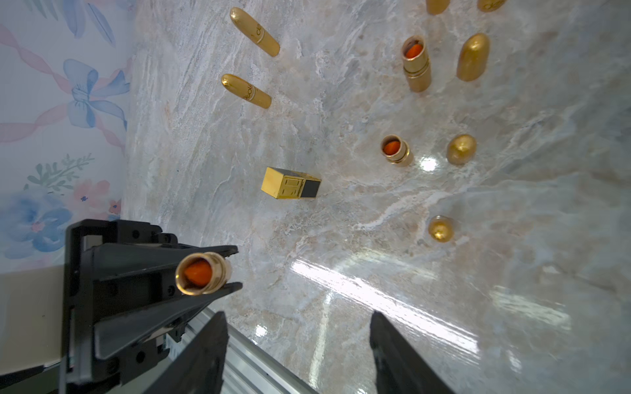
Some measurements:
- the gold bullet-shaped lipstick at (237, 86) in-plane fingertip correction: Left by 7.7 centimeters; up by 8.1 centimeters
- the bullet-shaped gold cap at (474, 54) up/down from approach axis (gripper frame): Up by 10.4 centimeters
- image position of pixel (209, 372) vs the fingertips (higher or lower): Lower
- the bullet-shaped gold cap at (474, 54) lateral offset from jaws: Right by 12.5 centimeters
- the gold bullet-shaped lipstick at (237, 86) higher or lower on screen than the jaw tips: Higher
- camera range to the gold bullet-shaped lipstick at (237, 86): 25.6 centimeters
